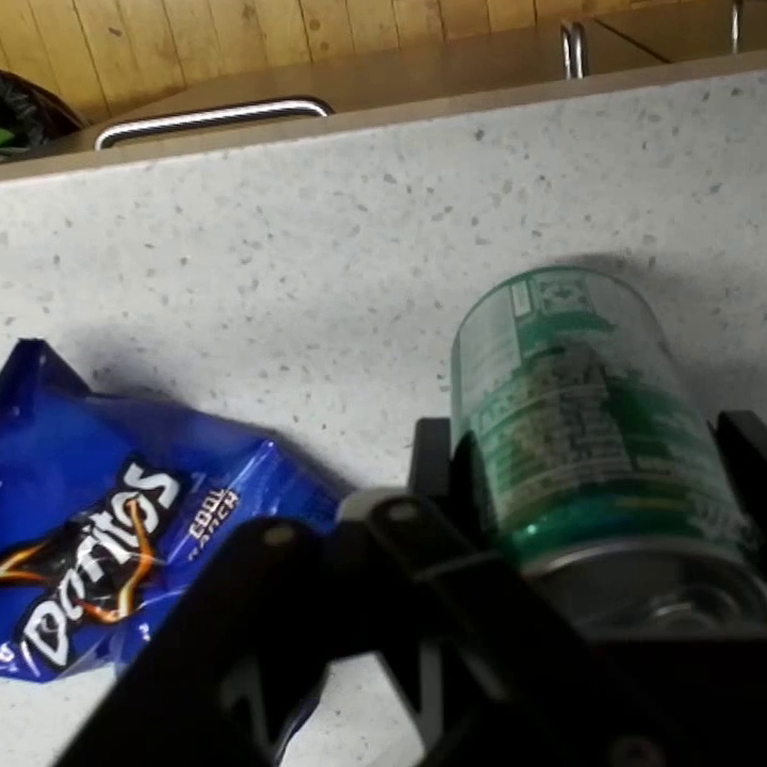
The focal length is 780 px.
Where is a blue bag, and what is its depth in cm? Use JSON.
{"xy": [97, 488], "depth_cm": 22.9}
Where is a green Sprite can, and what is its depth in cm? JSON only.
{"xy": [618, 520], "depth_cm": 11.9}
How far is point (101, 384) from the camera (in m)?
0.243
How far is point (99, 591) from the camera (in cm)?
23.6
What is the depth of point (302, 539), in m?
0.114
